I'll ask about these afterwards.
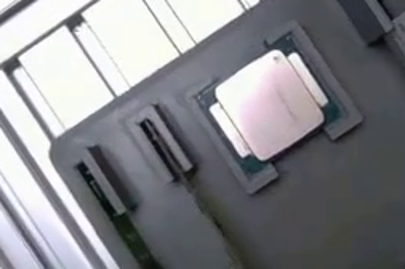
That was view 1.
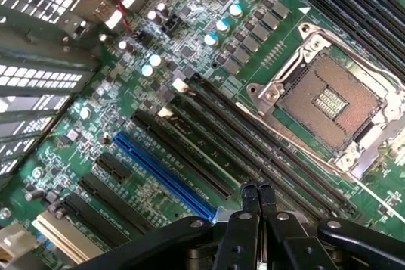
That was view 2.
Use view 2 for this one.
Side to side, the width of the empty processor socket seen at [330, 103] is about 2.3 inches.
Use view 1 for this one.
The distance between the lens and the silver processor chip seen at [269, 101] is 11.6 inches.
